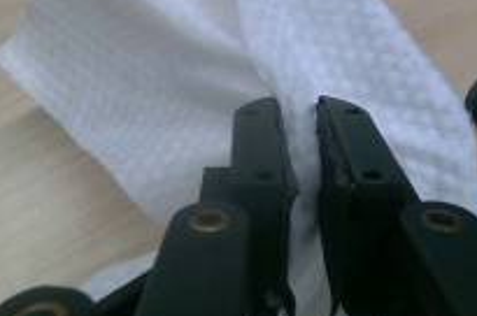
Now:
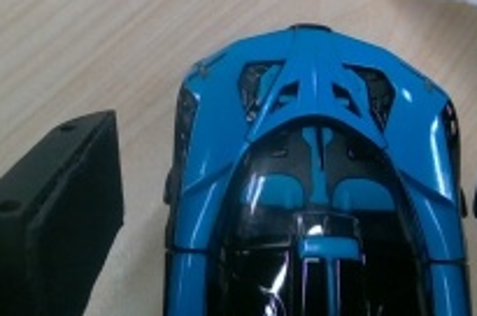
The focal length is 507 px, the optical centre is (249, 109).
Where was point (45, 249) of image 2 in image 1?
on the gripper
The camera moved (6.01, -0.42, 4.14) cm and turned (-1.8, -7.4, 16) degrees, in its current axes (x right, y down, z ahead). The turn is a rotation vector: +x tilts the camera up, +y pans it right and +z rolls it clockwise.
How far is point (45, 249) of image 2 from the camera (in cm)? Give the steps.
In image 1: it moves with the camera, so can't triangulate
Estimated depth ~ 6.6 cm
